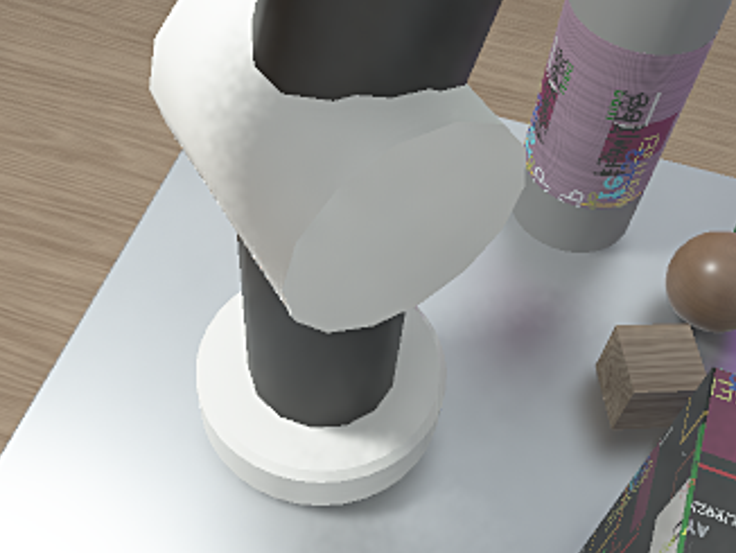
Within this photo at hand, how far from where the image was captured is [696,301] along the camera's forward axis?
49.4 cm

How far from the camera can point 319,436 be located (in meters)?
0.432

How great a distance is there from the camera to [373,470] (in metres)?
0.427

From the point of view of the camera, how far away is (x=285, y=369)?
1.310ft

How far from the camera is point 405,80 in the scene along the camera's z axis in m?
0.275

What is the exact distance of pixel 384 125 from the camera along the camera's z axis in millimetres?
271

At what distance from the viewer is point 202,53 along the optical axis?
30.9 centimetres

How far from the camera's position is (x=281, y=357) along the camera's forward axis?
393mm
